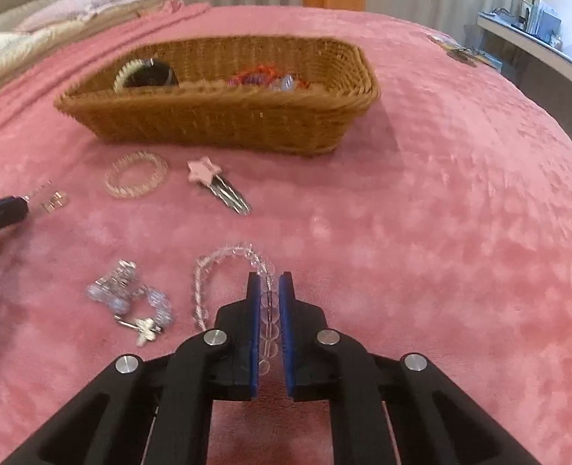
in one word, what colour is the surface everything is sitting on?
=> pink
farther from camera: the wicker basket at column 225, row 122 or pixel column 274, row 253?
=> The wicker basket at column 225, row 122
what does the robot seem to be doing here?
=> it seems to be picking up jewelry and hair accessories, maybe to tidy them away.
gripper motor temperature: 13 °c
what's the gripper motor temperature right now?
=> 13 °c
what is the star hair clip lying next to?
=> it's next to a pale beaded bracelet, on its right.
